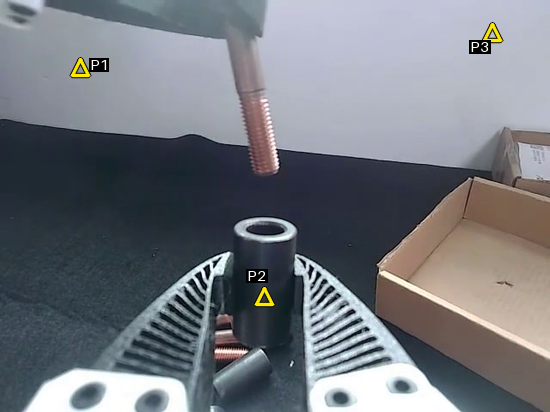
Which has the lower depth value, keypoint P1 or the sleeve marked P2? Pretty sure it's the sleeve marked P2.
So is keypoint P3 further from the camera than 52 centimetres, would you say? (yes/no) No.
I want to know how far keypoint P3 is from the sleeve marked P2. 37.2 centimetres
